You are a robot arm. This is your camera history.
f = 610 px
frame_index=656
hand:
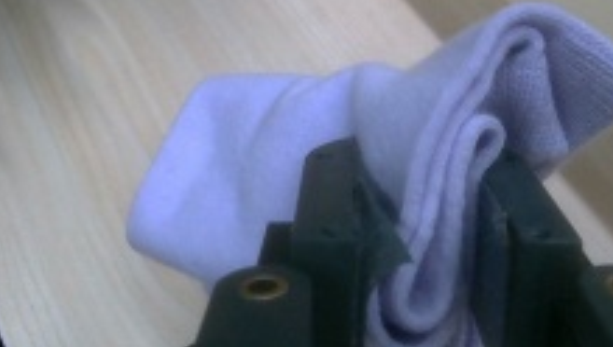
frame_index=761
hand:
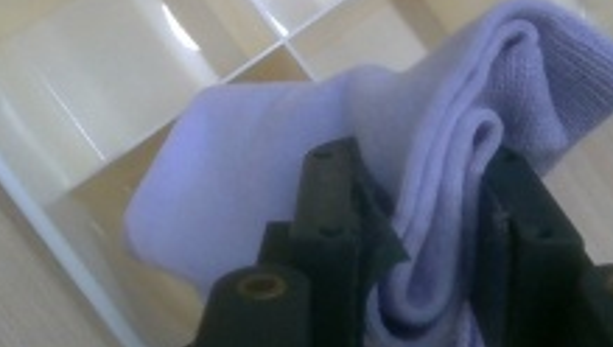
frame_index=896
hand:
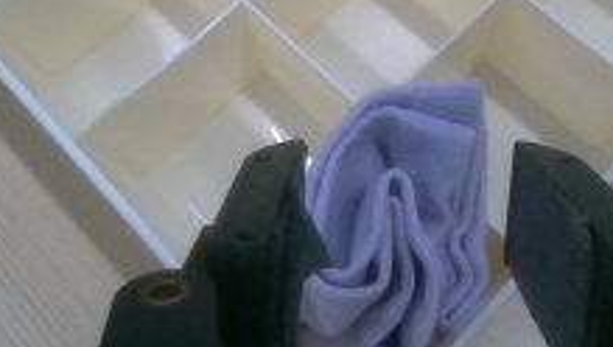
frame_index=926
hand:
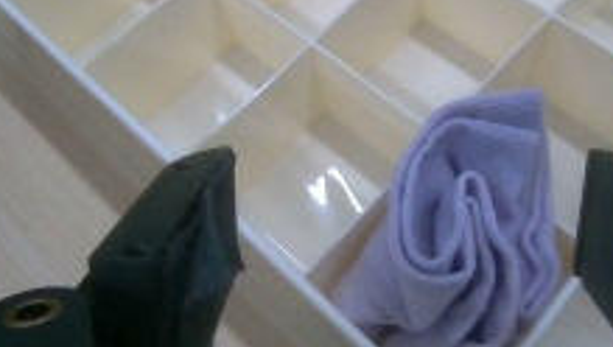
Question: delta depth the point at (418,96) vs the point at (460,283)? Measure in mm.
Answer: 105 millimetres.

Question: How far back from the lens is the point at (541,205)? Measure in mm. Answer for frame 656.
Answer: 78 millimetres.

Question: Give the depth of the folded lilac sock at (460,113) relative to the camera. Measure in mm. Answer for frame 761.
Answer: 87 millimetres.

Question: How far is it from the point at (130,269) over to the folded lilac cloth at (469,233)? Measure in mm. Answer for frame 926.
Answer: 102 millimetres.

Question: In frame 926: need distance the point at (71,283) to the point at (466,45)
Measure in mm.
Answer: 187 millimetres.

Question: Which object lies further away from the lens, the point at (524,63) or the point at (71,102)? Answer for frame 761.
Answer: The point at (71,102).

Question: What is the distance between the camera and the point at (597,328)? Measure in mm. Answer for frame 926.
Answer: 205 millimetres.

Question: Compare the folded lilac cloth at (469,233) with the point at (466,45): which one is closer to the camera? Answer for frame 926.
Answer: The folded lilac cloth at (469,233).

